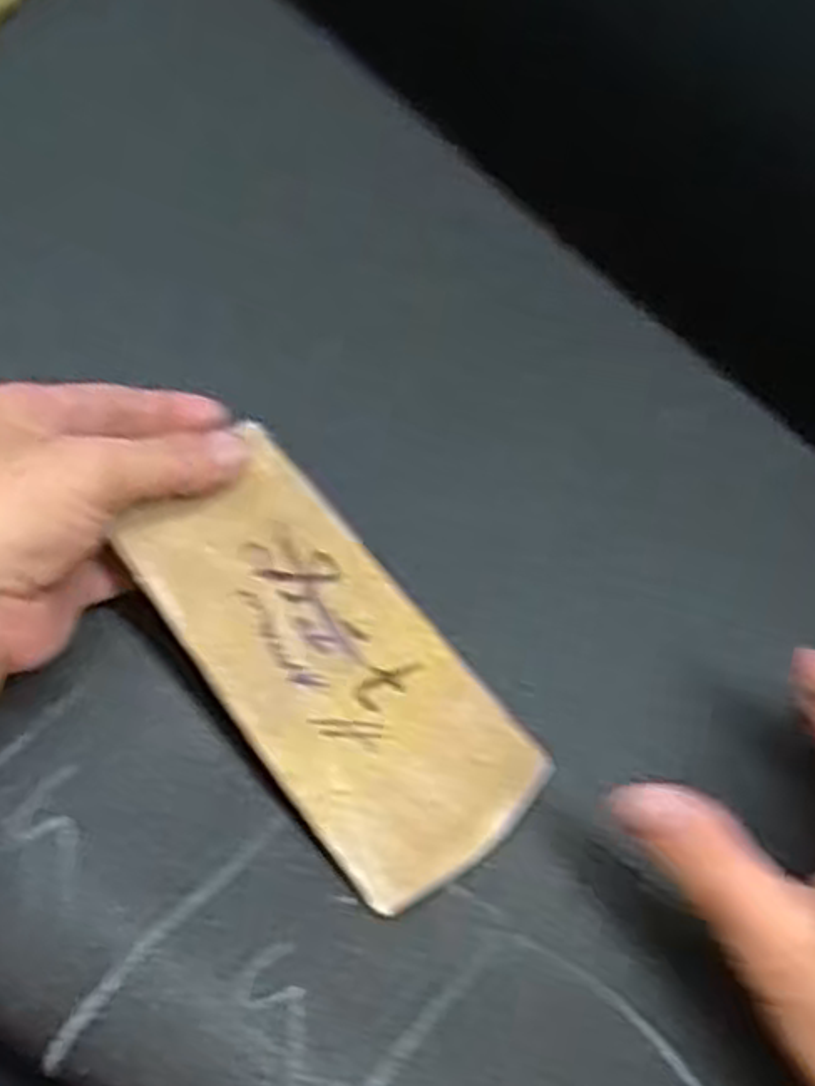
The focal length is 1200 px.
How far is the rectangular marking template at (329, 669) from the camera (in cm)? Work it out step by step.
Endpoints: (158, 503), (459, 877)
Real size ≈ 14.8 cm
Size in the image = sqrt((459 - 158)^2 + (877 - 503)^2) = 480 px
Distance = focal length * real size / size in the image = 1200 * 14.8 / 480 = 37.0 cm
